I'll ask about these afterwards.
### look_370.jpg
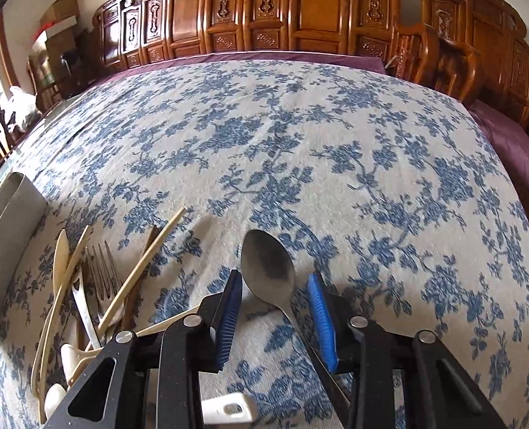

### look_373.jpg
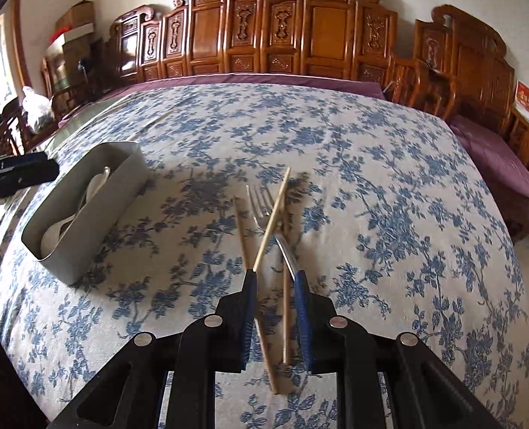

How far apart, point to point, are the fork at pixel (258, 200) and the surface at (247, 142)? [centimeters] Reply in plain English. About 13.3 centimeters.
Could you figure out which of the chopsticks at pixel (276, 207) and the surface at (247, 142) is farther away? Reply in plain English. That's the surface at (247, 142).
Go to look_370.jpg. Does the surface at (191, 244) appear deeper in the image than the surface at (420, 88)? No
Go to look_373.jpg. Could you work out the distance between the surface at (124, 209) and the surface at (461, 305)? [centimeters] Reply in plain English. Somewhere around 40.7 centimeters.
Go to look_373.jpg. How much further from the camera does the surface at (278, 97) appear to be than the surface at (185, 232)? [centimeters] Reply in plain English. Looks like 25.5 centimeters.
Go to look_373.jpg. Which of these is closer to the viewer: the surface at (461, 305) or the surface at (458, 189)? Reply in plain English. That's the surface at (461, 305).
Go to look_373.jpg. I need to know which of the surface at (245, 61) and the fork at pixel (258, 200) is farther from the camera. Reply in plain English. That would be the surface at (245, 61).
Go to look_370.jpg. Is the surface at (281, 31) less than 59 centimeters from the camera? No
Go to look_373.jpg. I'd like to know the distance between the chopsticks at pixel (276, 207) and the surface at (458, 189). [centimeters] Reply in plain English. Estimated: 29.5 centimeters.
